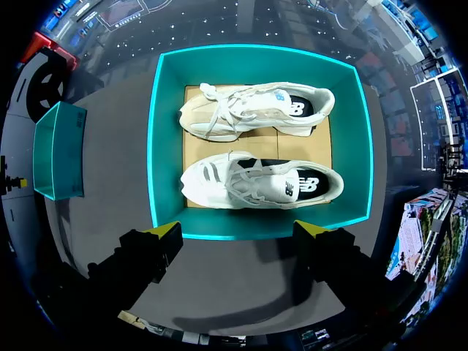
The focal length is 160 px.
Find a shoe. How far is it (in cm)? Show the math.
Location: (257, 187)
Edges: (262, 159), (262, 208)
Span in the image = 208 - 159 = 49 px
Real span ≈ 7.9 cm
Depth = focal length · real span / span in the image = 160 · 7.9 / 49 = 25.8 cm
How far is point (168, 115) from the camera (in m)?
0.24
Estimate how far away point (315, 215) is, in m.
0.25
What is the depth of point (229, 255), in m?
0.34
